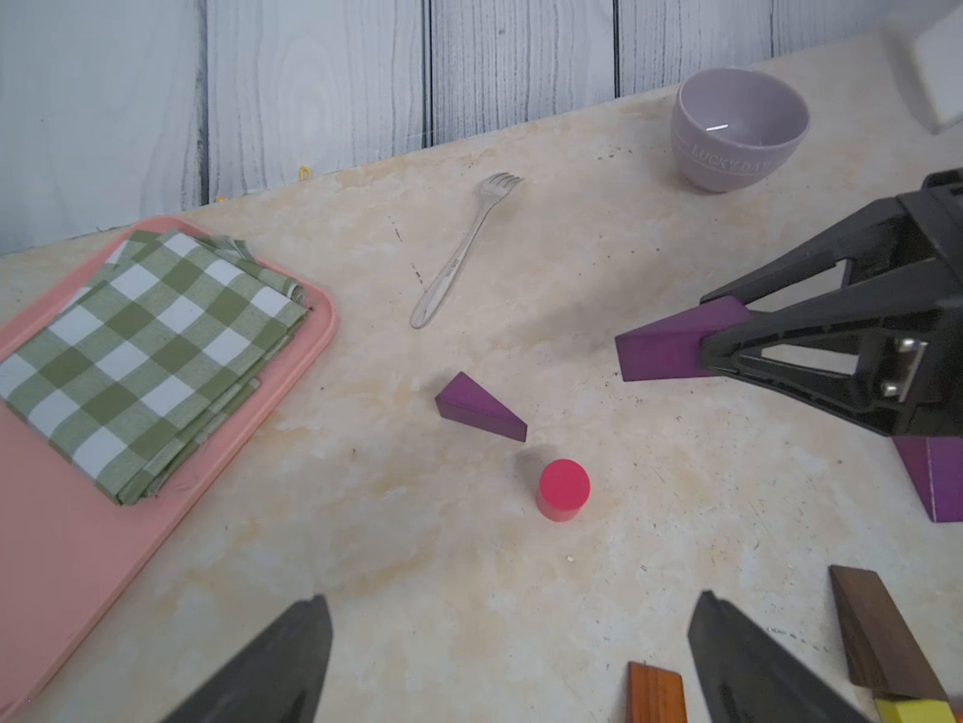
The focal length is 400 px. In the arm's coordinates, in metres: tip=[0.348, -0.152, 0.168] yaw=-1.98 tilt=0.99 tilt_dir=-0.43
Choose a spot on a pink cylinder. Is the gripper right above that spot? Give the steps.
Pink cylinder: pixel (561, 490)
Where the gripper would land: (492, 623)
Error right in the picture: about 0.040 m
Error up in the picture: about 0.063 m
Picture right, in the arm's axes = (cos(yaw), sin(yaw)) = (cos(-1.98), sin(-1.98)) = (-0.398, -0.917)
Picture up, in the arm's axes = (-sin(yaw), cos(yaw)) = (0.917, -0.398)
Move = error right * picture right + error up * picture up = 0.040 * (-0.398, -0.917) + 0.063 * (0.917, -0.398) = (0.042, -0.062) m
Target = tip + move = (0.348, -0.152) + (0.042, -0.062) = (0.390, -0.214) m
Distance to move = sqrt(0.042^2 + (-0.062)^2) = 0.075 m
Lined up (within 0.02 m)? 0.075 >= 0.02, so no
